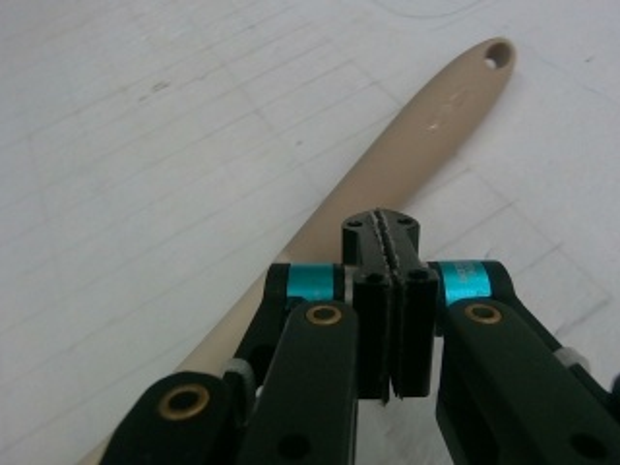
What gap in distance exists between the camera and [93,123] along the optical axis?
197 millimetres

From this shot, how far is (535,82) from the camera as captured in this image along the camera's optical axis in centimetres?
15.8

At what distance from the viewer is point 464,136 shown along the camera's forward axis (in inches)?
5.80

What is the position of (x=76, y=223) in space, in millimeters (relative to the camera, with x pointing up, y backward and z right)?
(3, -165, -89)

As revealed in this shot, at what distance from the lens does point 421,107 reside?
0.145m

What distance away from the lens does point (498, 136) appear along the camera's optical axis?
148mm

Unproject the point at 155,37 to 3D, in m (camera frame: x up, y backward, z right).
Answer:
(0.103, -0.225, -0.081)

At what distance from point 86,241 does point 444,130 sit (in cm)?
13.5

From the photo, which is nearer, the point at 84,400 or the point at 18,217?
the point at 84,400

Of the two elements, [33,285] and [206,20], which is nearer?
[33,285]

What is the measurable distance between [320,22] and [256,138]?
0.257 feet

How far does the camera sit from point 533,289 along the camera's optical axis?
0.383 ft

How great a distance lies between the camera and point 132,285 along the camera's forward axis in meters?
0.145

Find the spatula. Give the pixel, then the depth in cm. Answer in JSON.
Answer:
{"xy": [378, 173], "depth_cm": 12.7}

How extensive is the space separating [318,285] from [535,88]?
13.1 centimetres

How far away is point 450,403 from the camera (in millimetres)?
71

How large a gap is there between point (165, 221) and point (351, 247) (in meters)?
0.089

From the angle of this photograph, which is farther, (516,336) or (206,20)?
(206,20)
